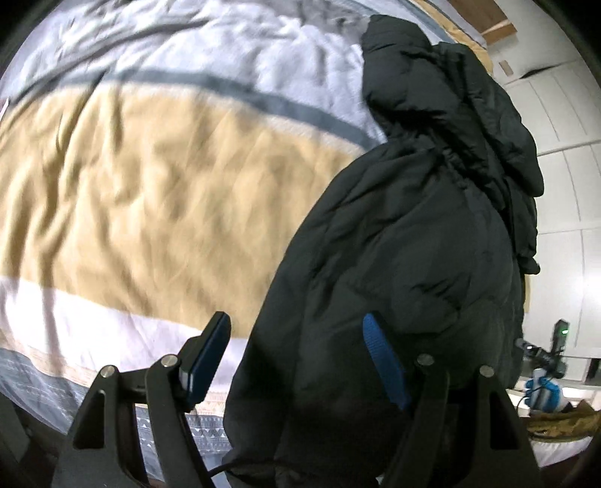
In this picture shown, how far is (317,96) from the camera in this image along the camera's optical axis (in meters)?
0.19

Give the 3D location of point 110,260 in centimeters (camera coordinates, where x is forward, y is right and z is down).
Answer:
(12.1, -13.0, 0.6)

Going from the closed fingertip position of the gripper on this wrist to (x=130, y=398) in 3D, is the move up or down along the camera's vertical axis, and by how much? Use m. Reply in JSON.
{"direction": "down", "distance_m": 0.019}

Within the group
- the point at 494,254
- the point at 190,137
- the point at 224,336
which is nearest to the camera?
the point at 224,336

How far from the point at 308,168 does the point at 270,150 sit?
0.04 meters

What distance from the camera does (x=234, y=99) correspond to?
160 mm

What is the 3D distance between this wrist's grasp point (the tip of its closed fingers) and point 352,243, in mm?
59

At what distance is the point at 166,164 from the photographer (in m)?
0.14

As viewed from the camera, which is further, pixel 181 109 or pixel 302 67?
pixel 302 67

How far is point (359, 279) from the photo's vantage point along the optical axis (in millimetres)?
150

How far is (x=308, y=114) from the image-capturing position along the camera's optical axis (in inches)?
7.40

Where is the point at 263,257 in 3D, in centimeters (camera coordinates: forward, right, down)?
(16.9, -2.5, 0.4)

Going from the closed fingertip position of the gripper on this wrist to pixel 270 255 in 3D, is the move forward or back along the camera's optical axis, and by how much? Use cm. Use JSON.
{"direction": "forward", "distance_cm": 4.0}

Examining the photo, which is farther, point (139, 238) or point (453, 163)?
point (453, 163)

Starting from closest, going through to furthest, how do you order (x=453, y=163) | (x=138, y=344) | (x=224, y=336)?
(x=224, y=336) < (x=138, y=344) < (x=453, y=163)

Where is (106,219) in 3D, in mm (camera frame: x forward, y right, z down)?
(121, -136, -24)

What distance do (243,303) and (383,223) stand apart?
11.7 centimetres

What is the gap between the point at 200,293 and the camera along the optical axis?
0.15 m

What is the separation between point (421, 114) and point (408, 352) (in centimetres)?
21.7

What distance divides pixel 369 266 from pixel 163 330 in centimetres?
15.1

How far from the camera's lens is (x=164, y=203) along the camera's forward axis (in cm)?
13.9

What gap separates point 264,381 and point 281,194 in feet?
0.45

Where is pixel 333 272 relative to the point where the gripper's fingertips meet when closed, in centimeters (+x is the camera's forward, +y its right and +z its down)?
(1.9, 2.4, -2.2)

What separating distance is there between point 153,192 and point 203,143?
0.05m

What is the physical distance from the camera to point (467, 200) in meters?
0.19

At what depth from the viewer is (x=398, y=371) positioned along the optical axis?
0.07m

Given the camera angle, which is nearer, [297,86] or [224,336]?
[224,336]
